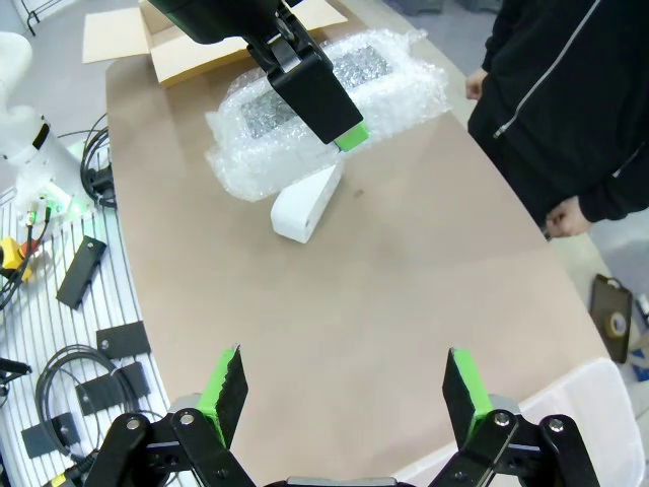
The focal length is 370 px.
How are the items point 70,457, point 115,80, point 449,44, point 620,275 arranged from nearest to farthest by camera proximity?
point 70,457 → point 115,80 → point 620,275 → point 449,44

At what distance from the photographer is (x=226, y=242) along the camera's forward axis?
508 mm

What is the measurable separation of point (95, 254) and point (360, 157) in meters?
0.54

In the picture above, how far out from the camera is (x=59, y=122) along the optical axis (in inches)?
70.05

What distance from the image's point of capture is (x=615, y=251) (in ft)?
4.92

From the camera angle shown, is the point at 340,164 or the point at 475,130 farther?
the point at 475,130

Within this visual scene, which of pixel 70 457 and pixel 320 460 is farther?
pixel 70 457

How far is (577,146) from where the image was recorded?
50.8cm

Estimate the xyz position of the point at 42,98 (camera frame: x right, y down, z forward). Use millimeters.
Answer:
(-1983, -1068, 1880)

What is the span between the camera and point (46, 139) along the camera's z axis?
0.56 meters

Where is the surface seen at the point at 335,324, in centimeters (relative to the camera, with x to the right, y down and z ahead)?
(1.3, 9.3, 46.3)

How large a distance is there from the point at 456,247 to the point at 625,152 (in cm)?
35.4

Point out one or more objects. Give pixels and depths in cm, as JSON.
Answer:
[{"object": "person", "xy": [568, 113], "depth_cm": 48.9}]

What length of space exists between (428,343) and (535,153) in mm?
416

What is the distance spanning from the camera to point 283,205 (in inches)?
17.83

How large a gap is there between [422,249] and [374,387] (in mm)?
201

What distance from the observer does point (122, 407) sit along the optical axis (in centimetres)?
52.9

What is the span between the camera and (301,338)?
0.46 metres
